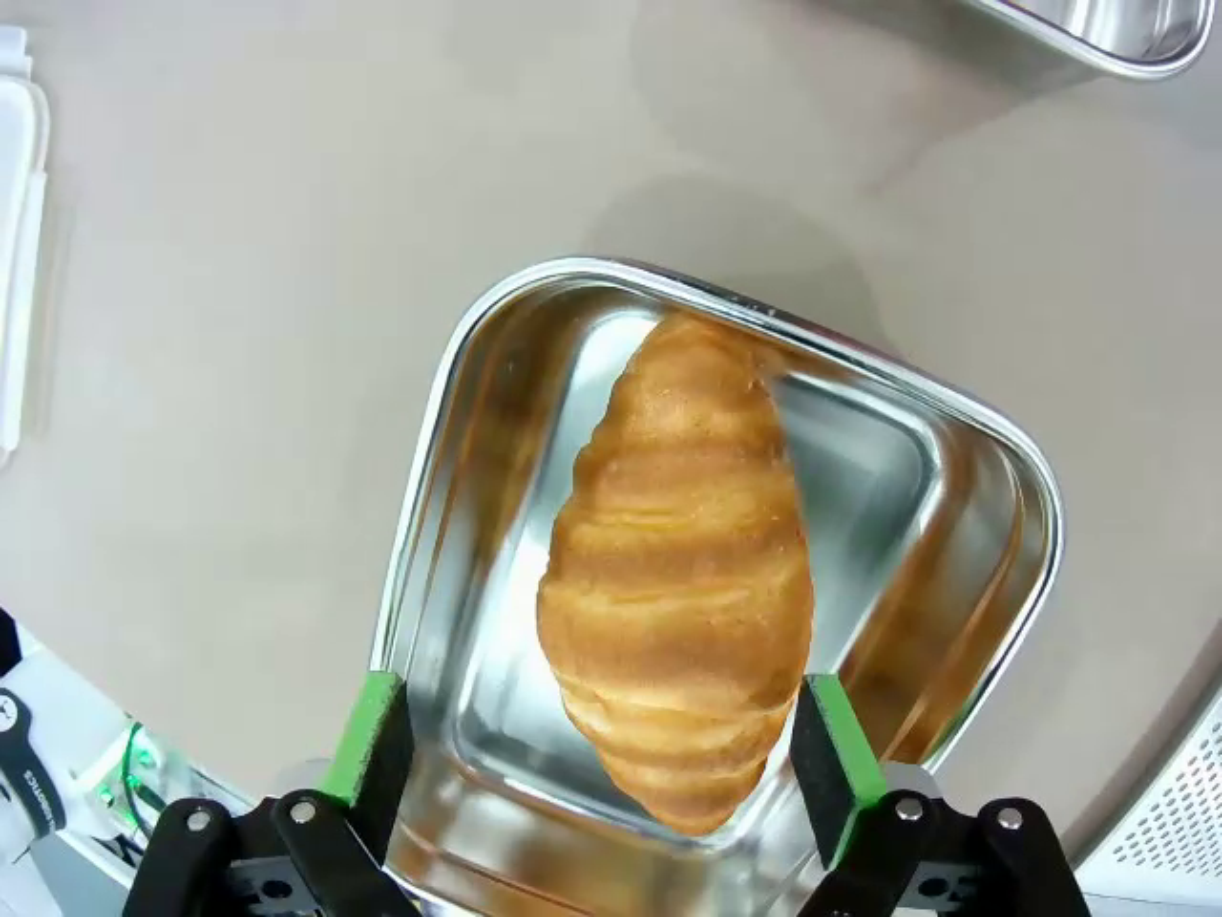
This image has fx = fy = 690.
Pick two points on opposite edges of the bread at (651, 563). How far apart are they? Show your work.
Actual size ≈ 6.4 cm
Edge pixels: (553, 537), (813, 607)
Size in the image = √((813 − 553)² + (607 − 537)²) = 269 px
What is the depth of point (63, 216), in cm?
19.4
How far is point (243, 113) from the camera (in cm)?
17.0
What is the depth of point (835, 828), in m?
0.10
